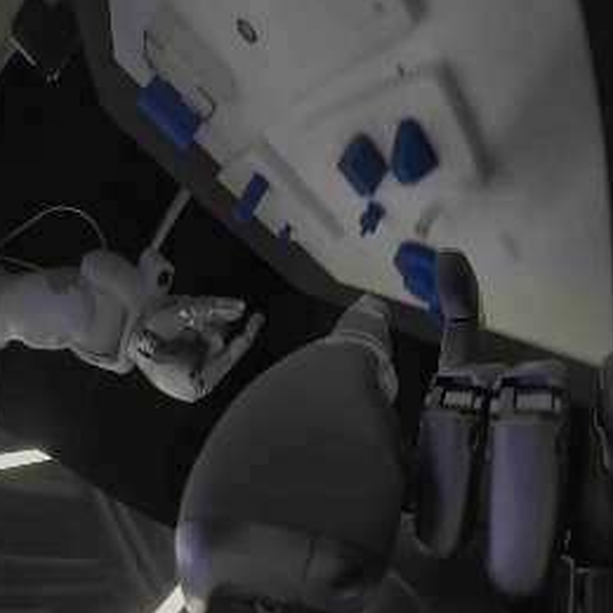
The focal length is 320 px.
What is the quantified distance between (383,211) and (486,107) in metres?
0.126

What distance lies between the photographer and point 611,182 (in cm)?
8.4

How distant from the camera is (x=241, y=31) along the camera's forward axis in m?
0.158

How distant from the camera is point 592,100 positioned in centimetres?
6.9

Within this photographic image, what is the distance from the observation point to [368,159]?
167 millimetres

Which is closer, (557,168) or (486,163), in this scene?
(557,168)

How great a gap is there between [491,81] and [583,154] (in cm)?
4.3

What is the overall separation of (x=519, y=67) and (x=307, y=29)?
0.091 metres

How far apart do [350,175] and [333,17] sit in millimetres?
70

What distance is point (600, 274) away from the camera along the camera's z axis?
0.119 metres

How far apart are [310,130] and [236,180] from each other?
0.182 m

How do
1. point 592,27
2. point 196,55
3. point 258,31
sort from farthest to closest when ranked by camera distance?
point 196,55
point 258,31
point 592,27

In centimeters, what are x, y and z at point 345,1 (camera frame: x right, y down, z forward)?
(0.8, -9.3, 10.4)

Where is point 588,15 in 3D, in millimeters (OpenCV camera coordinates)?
(73, -71, 54)

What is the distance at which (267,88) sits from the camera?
0.612ft

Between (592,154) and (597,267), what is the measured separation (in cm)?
6.4

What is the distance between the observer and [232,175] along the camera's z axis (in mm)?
351

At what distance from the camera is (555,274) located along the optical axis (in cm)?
14.8

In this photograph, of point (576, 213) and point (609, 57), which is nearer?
point (609, 57)

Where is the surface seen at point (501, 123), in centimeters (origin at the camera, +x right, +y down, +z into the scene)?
(7.4, -6.2, 10.7)

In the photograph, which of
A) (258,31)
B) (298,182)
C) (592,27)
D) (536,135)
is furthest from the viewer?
(298,182)

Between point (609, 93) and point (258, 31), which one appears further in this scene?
point (258, 31)

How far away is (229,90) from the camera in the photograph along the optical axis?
8.75 inches
